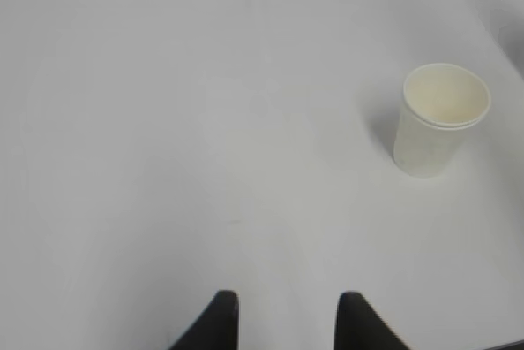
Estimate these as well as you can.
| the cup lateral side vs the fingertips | right |
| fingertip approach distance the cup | 11.7 inches |
